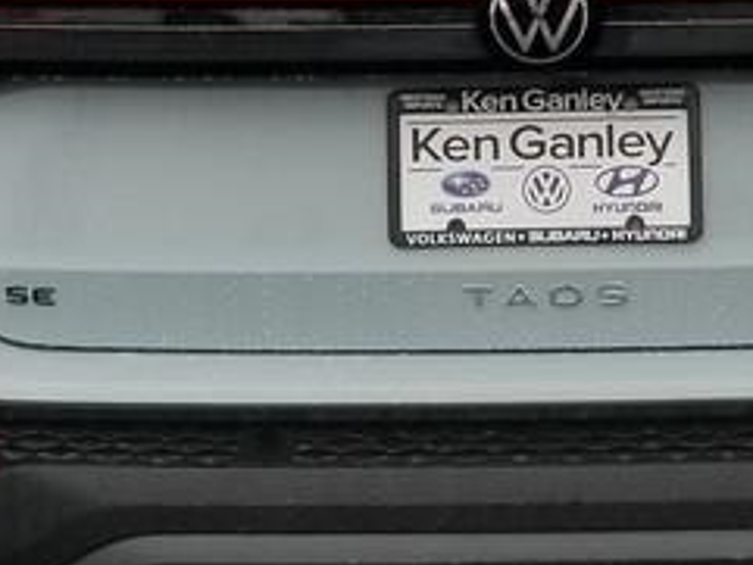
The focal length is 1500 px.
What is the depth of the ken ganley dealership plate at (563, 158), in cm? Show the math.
Endpoints: (388, 169), (699, 163)
Physical size ≈ 31.1 cm
Apparent size = √((699 - 388)² + (169 - 163)²) = 311 px
Depth = focal length · physical size / apparent size = 1500 · 31.1 / 311 = 150.0 cm
